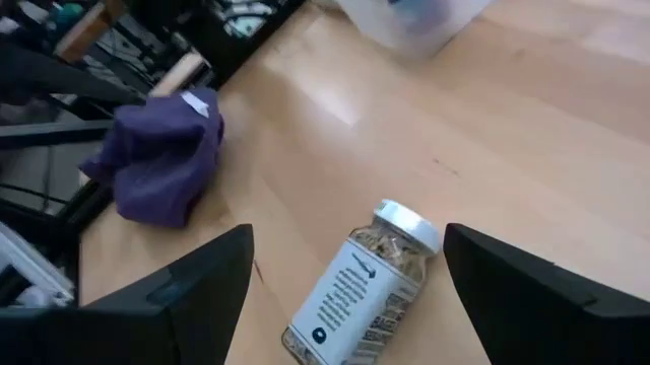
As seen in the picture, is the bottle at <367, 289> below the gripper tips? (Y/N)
Y.
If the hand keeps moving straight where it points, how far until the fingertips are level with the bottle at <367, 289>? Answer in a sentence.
The forward distance from the fingertips along the gripper's axis to the bottle at <367, 289> is 5.4 centimeters.
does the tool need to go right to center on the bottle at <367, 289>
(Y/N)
Y
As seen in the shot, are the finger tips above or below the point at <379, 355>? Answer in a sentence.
In the shot, the finger tips are above the point at <379, 355>.
